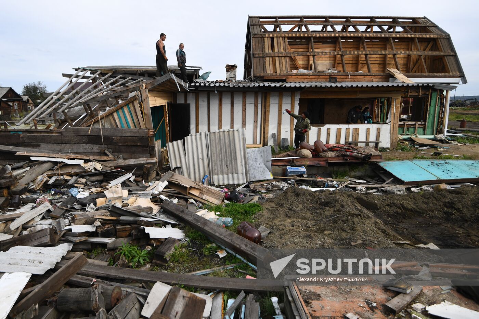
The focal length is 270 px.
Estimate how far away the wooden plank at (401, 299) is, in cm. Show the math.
Opposite edges: (386, 311), (422, 287)
Real span: about 44.6 cm
Span in the image = sqrt((422 - 386)^2 + (311 - 287)^2) = 43 px
Depth = focal length * real span / span in the image = 270 * 44.6 / 43 = 280.0 cm
